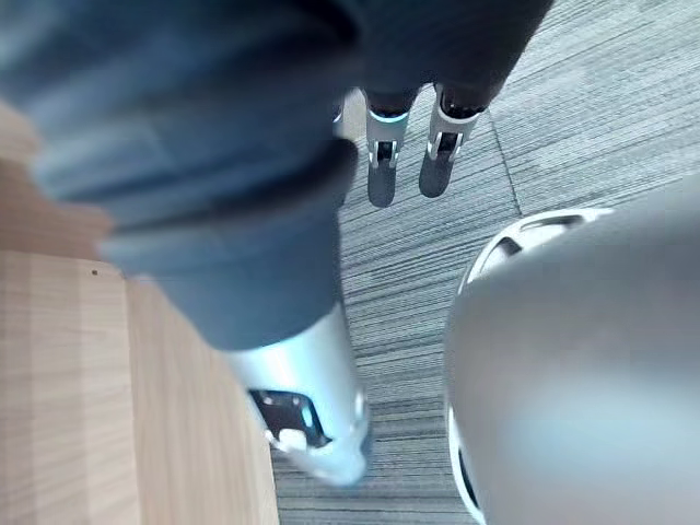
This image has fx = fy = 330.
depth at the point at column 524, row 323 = 9.3 centimetres
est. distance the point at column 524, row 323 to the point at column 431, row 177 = 11.9 centimetres
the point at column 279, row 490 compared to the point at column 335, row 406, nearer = the point at column 335, row 406
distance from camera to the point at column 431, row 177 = 19.0 centimetres
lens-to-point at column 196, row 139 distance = 4.1 centimetres
